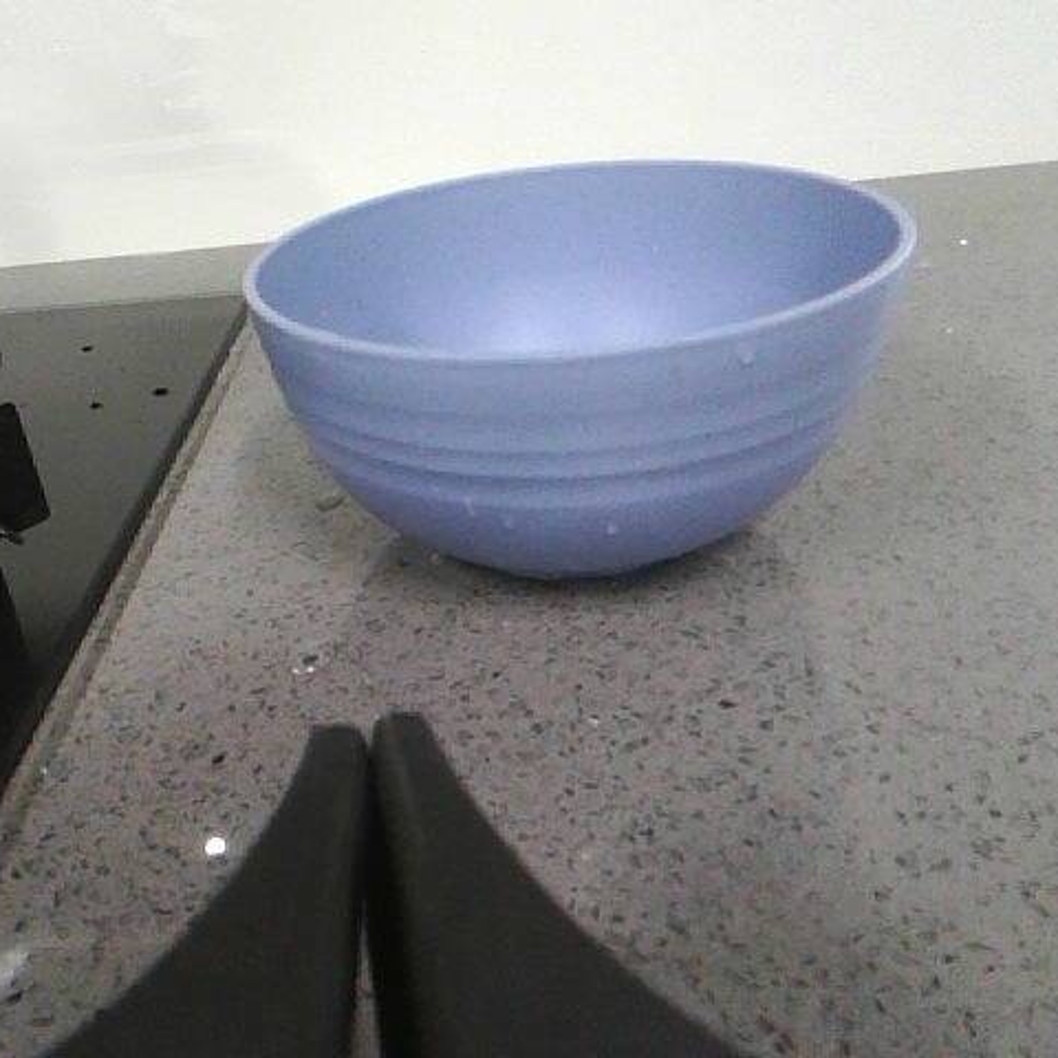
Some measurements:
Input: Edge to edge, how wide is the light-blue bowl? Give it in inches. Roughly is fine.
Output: ~5 in
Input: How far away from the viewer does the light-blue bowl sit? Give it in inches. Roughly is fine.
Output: ~7 in
